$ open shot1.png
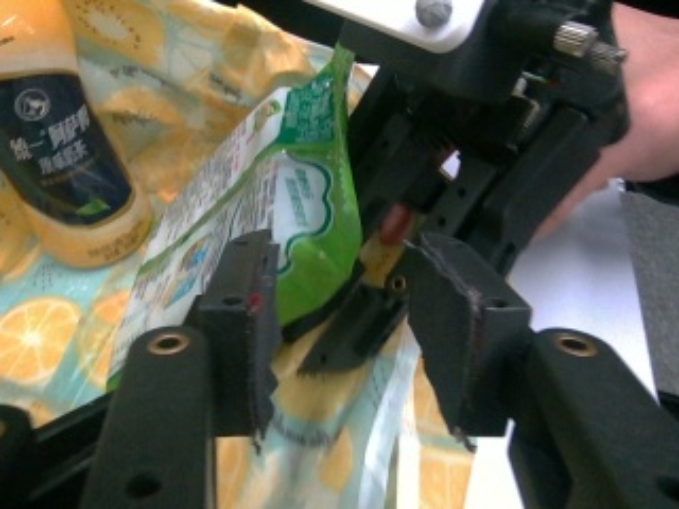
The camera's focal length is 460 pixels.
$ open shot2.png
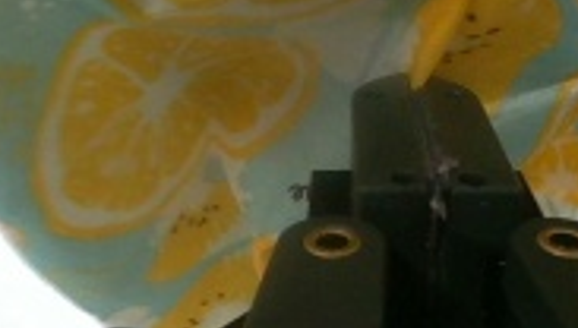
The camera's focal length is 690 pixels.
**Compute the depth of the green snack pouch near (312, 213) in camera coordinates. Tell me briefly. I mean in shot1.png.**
About 13.1 cm from the camera.

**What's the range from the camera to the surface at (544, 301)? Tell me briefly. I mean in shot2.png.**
6.6 cm from the camera.

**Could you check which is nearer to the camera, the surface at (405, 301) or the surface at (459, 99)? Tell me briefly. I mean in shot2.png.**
Closer: the surface at (405, 301)

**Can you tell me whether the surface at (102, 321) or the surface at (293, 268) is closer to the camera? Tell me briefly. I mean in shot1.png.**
I'd say the surface at (293, 268).

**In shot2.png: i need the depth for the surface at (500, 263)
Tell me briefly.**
8.1 cm or so.

